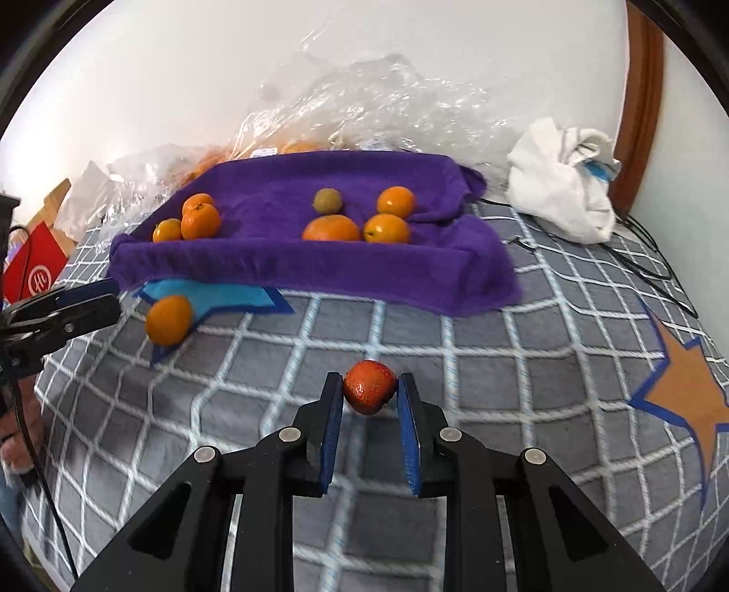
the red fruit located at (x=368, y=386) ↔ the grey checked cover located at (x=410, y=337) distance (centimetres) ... 6.1
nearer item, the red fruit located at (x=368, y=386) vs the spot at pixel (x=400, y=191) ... red fruit located at (x=368, y=386)
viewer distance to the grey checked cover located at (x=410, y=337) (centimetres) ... 16.2
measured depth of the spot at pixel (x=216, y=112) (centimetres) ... 37.4
